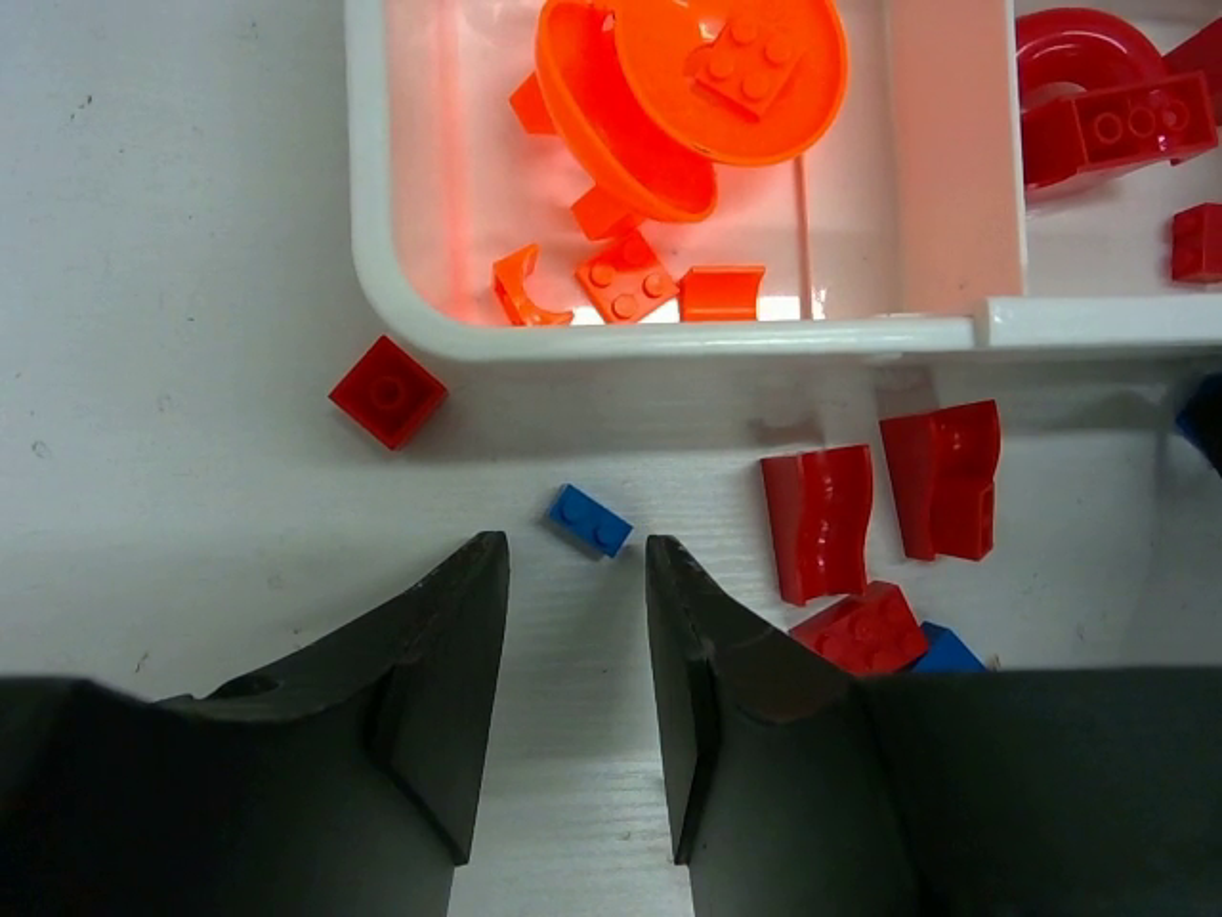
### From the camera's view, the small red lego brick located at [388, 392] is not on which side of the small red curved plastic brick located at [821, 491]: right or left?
right

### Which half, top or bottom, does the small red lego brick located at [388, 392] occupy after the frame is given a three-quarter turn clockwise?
bottom

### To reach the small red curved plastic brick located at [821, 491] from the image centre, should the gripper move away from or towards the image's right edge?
towards

